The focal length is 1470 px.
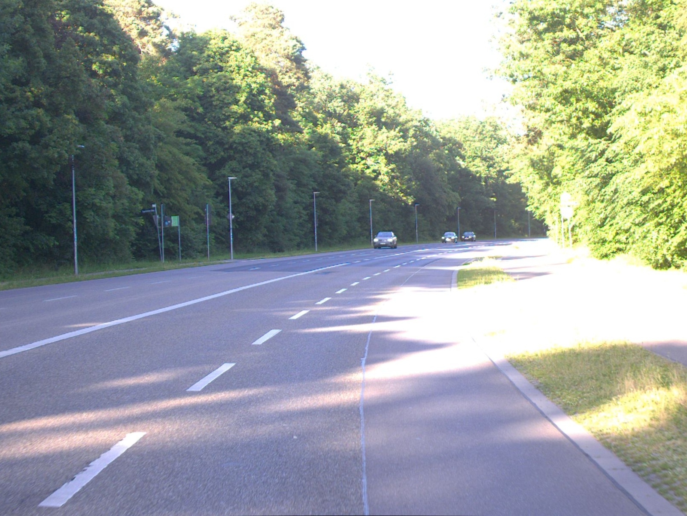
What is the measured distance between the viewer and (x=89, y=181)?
204ft

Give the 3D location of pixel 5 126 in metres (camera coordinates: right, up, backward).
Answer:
(-10.41, 4.04, -45.37)

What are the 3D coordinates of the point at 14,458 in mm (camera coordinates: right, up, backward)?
(-2212, -1339, -9911)

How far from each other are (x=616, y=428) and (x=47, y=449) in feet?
14.4

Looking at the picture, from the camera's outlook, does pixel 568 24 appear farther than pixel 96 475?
Yes

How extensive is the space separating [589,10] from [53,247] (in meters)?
24.8

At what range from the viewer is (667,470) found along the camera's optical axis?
9533 millimetres

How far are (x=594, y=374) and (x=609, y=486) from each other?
257 inches

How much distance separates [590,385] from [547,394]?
582 millimetres

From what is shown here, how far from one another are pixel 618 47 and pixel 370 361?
133ft

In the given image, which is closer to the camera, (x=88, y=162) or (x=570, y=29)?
(x=570, y=29)

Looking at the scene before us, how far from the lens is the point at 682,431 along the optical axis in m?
11.2

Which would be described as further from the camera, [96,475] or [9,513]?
[96,475]

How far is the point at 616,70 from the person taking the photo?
55237 millimetres

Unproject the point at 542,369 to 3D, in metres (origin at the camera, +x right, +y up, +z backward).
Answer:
(2.22, -1.23, -16.47)

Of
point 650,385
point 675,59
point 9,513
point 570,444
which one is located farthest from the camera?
point 675,59

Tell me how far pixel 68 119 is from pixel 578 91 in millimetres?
20171

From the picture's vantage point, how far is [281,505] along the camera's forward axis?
832 centimetres

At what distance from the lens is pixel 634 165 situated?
53.1 m

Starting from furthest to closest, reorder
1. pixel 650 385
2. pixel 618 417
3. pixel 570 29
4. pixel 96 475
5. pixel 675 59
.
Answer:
pixel 570 29 > pixel 675 59 > pixel 650 385 > pixel 618 417 > pixel 96 475

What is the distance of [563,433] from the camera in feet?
37.6

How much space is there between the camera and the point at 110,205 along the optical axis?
63.9 m

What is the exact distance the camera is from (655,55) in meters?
51.5
